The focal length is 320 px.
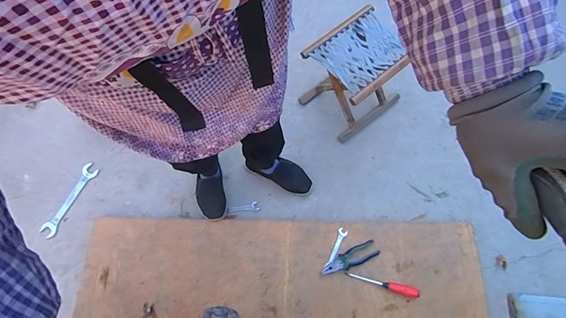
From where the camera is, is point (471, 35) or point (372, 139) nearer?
point (471, 35)

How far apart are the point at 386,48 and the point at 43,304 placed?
100.9 centimetres

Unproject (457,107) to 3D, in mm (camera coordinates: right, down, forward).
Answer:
(146, -43, 271)

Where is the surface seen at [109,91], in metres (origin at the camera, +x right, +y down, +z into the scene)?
(-0.243, -0.094, 0.454)

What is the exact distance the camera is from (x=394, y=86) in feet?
4.01

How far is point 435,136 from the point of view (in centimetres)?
116.4

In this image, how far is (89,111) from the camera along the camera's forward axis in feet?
1.79

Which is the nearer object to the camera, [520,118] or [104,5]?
[104,5]

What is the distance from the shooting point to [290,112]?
1258 millimetres

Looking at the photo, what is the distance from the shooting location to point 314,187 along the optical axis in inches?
45.55

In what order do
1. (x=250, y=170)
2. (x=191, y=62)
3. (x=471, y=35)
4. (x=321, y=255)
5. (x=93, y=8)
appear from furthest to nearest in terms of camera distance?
(x=250, y=170) → (x=321, y=255) → (x=191, y=62) → (x=471, y=35) → (x=93, y=8)

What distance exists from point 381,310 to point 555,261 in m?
0.56

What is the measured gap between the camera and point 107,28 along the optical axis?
157mm

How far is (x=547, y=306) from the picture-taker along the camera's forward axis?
98.0cm

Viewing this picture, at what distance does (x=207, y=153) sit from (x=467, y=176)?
877 millimetres

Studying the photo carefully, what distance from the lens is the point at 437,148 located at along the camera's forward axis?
3.798ft

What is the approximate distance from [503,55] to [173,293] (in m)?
1.06

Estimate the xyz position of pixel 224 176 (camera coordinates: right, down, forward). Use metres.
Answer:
(-0.214, 0.064, 1.179)

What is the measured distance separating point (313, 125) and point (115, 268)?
2.754 ft

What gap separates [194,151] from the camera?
0.77m

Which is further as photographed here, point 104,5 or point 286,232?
point 286,232

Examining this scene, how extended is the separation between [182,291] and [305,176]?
550 mm

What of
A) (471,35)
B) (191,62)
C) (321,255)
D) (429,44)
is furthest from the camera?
(321,255)
